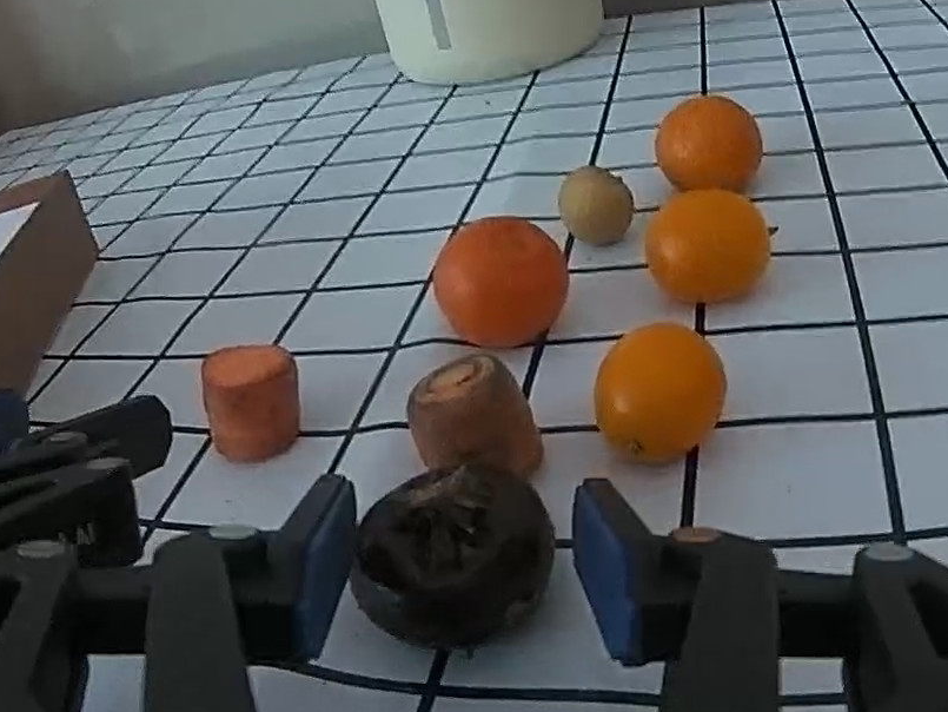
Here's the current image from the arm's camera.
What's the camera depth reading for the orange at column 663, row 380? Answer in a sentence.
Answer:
From the viewpoint of this photo, the orange at column 663, row 380 is 0.196 meters away.
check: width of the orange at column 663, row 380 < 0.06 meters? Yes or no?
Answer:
Yes.
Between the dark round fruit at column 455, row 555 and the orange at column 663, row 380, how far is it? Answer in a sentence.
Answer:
The real-world distance between the orange at column 663, row 380 and the dark round fruit at column 455, row 555 is approximately 0.077 meters.
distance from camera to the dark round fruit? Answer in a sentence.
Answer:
The camera sees the dark round fruit at a depth of 0.139 meters.
